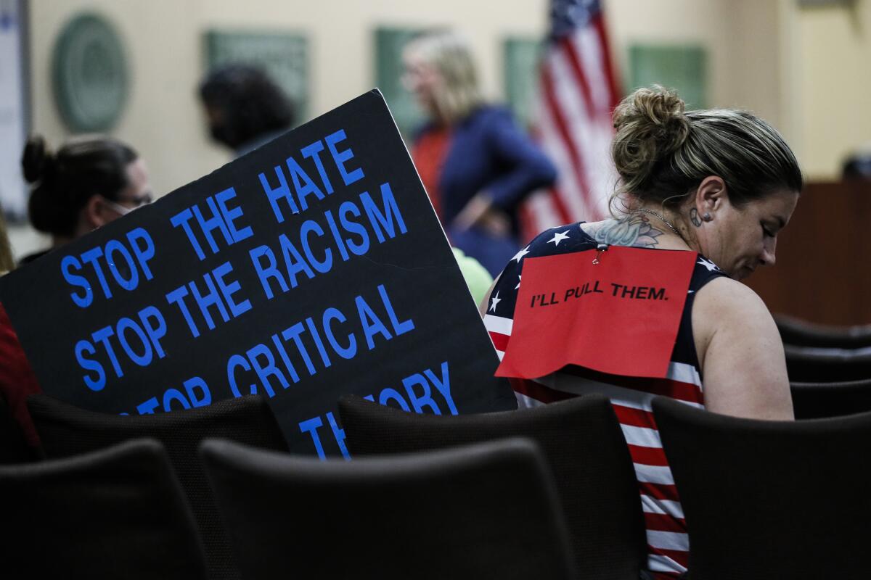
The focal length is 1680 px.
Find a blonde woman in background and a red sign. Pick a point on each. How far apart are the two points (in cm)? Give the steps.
Blonde woman in background: pixel (470, 151), depth ≈ 472.8 cm
Red sign: pixel (598, 312), depth ≈ 246.5 cm
Offset in the image plane ≈ 44.6 cm
Depth offset = 472.8 - 246.5 = 226.3 cm
Distance = sqrt(offset in the image plane^2 + depth offset^2) = sqrt(44.6^2 + 226.3^2) = 230.7 cm
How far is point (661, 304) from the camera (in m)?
2.409
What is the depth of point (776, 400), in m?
2.346
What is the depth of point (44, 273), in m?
2.580
